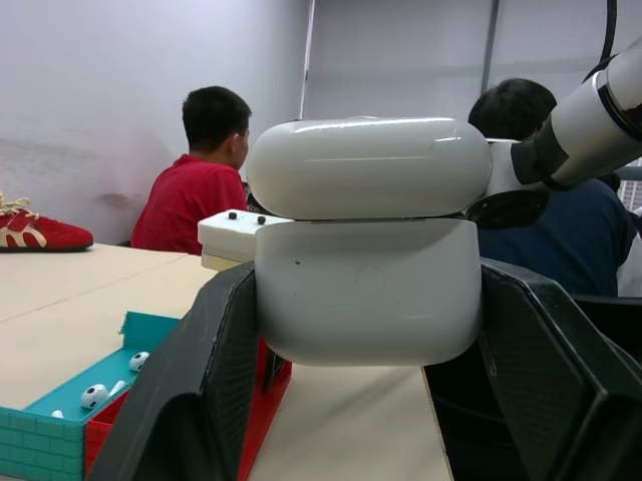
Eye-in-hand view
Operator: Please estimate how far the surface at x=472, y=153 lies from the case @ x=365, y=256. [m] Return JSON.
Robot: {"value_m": 0.030}
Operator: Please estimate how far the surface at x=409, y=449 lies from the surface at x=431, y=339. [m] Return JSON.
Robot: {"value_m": 0.212}
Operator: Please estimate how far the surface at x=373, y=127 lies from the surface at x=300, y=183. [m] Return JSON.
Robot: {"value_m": 0.019}
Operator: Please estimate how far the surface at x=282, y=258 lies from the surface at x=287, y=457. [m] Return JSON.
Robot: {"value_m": 0.192}
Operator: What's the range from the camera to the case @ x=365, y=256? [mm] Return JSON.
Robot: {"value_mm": 85}
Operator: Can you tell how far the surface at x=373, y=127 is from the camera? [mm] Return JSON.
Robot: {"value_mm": 80}
